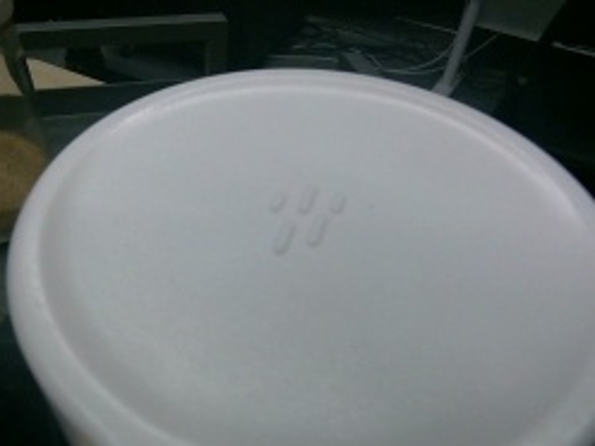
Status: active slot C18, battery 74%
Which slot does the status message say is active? C18
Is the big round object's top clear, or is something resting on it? Its top is clear, with nothing resting on it.
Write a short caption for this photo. Close-up of a round, pale surface
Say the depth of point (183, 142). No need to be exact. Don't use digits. Eighty-nine millimetres.
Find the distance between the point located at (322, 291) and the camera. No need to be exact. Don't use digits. Seventy-three millimetres.
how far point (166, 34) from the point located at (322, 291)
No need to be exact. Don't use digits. Three hundred two millimetres.
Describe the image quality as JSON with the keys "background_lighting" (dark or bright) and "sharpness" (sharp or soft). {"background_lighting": "dark", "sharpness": "soft"}
